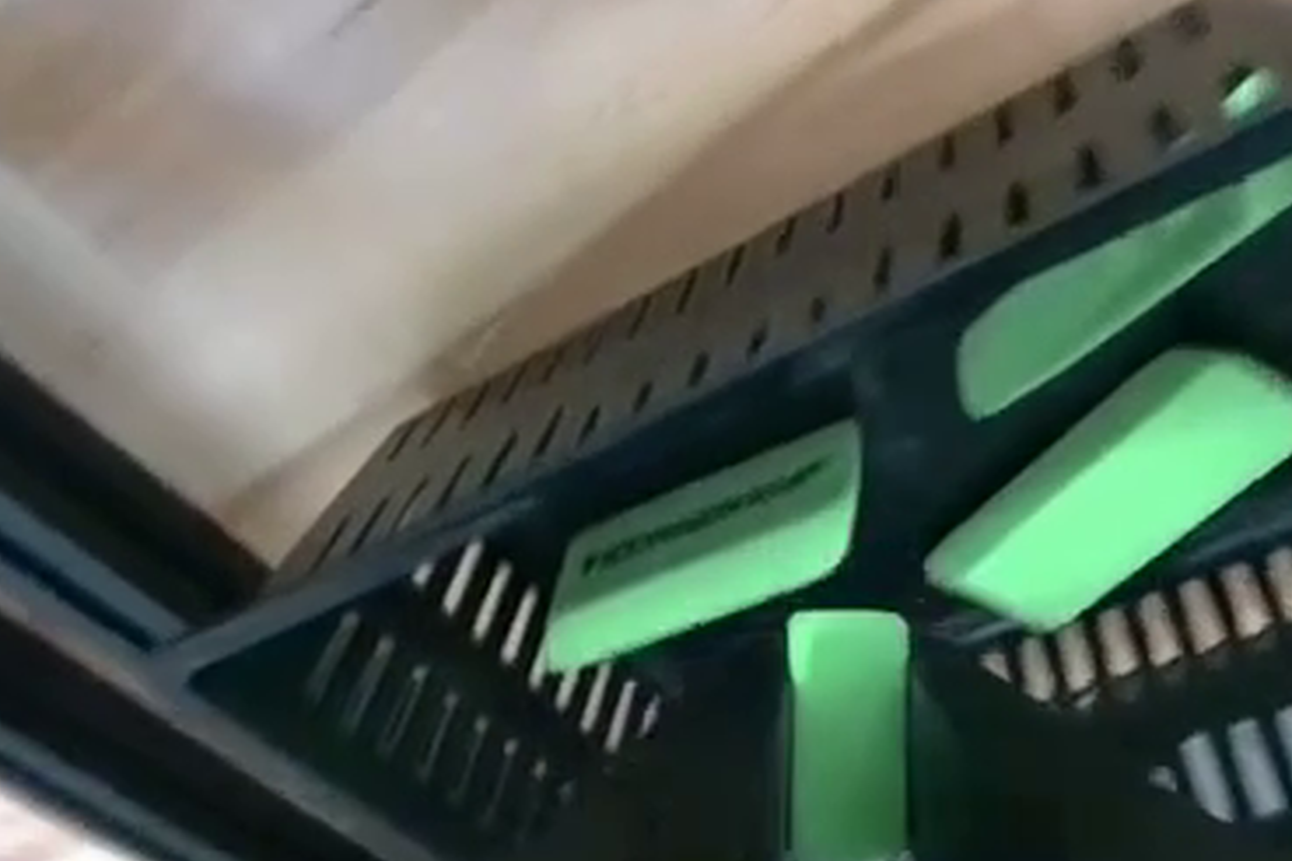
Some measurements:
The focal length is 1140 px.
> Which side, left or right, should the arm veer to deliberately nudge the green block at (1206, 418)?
right
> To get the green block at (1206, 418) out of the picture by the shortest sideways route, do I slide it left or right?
right
